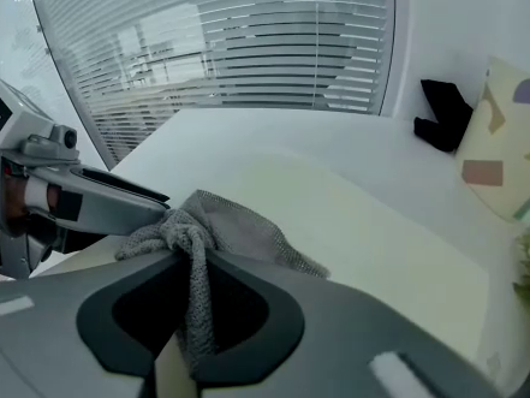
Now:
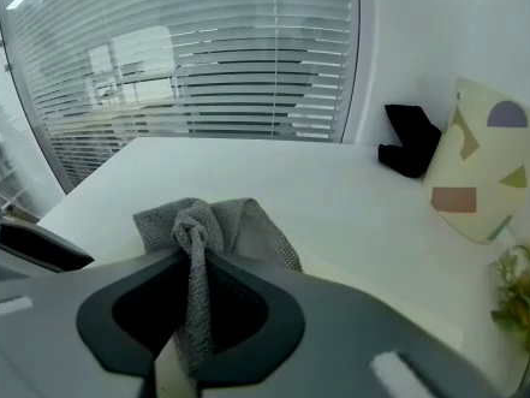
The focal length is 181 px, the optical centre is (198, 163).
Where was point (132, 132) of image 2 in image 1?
[171, 108]
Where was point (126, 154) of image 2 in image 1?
[169, 127]
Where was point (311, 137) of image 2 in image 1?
[350, 109]
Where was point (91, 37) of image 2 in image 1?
[124, 19]
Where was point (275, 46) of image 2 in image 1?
[315, 19]
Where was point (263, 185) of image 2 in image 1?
[305, 152]
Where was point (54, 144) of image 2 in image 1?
[96, 121]
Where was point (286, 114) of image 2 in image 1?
[327, 86]
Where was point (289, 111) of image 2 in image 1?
[329, 82]
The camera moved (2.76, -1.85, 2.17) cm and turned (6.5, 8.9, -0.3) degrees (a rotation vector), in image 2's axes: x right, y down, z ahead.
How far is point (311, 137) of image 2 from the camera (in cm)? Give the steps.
In image 1: (350, 109)
Lens distortion: too large to triangulate
Depth ~ 37.6 cm
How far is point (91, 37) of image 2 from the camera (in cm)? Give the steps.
In image 1: (124, 19)
Lens distortion: too large to triangulate
Depth ~ 38.1 cm
